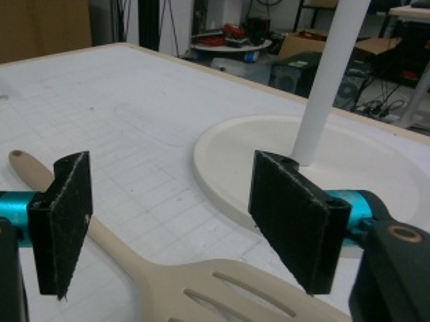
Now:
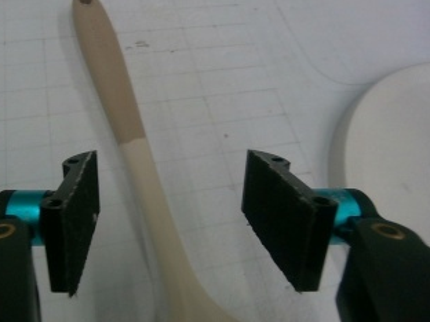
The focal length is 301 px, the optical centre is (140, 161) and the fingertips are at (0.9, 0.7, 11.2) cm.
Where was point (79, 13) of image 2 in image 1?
[15, 161]
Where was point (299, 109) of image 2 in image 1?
[167, 164]
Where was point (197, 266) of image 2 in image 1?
[147, 257]
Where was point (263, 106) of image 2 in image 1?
[147, 169]
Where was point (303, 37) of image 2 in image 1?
[154, 134]
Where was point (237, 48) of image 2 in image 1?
[119, 150]
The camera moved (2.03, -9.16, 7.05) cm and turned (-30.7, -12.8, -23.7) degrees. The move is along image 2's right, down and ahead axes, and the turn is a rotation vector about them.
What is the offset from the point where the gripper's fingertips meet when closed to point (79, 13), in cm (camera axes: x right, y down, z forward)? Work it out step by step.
Same point in image 1: (15, 161)
Lens distortion: small
Corrected for the turn = (15, 161) rotated by (30.7, 12.8, 23.7) degrees = (119, -54)
Shift in y = -54 - 13 = -67 px
Pixels from centre = -54 - 161 = -215 px
Depth = (focal length × move down - pixels from centre × move ahead) / shift = (301 × (-9.16) - (-215) × 7.05) / (-67) = (-2757.16 - (-1515.75)) / (-67) = -1241.41 / (-67) = 18.5 cm
Right of the camera ≈ -3.8 cm
Down from the camera ≈ -9.3 cm
From the fingertips = (right, down, depth) - fingertips = (-3.8, -9.3, 18.5) - (0.9, 0.7, 11.2) = (-4.7, -10.0, 7.3) cm
Would the fingertips close on that exact spot? no
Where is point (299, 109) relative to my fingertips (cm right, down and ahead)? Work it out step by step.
Same point in image 1: (167, 164)
Lens distortion: small
Corrected for the turn = (167, 164) rotated by (30.7, 12.8, 23.7) degrees = (280, 17)
Shift in y = 17 - 109 = -92 px
Pixels from centre = 17 - 161 = -144 px
Depth = (focal length × move down - pixels from centre × move ahead) / shift = (301 × (-9.16) - (-144) × 7.05) / (-92) = (-2757.16 - (-1015.2)) / (-92) = -1741.96 / (-92) = 18.9 cm
Right of the camera = (x - centre x) × depth / focal length = (299 - 140) × 18.9 / 301 = 10.0 cm
Down from the camera = (y - centre y) × depth / focal length = (109 - 161) × 18.9 / 301 = -3.3 cm
From the fingertips = (right, down, depth) - fingertips = (10.0, -3.3, 18.9) - (0.9, 0.7, 11.2) = (9.1, -4.0, 7.7) cm
Would the fingertips close on that exact spot? no
